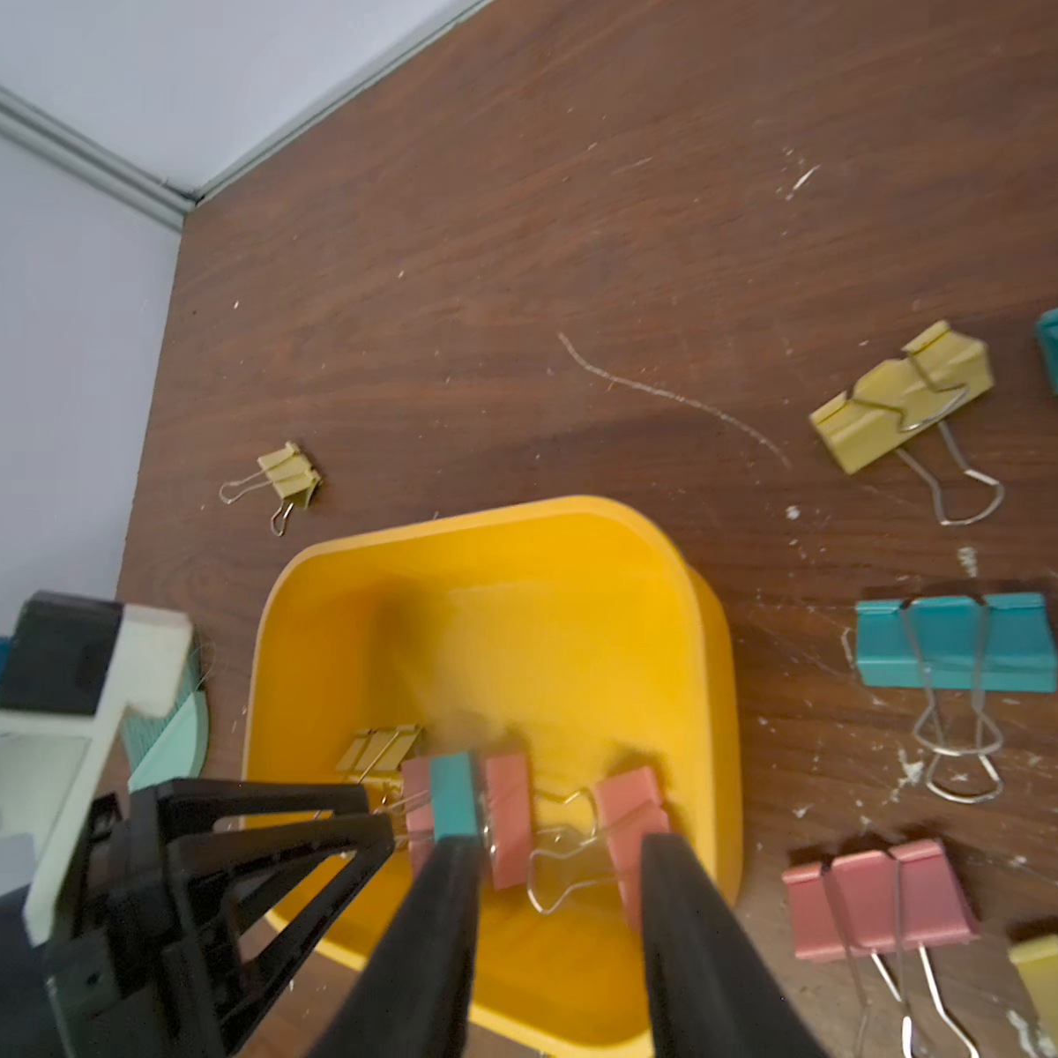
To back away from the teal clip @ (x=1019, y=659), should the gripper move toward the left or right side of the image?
left
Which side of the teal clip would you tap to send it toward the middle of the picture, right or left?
right
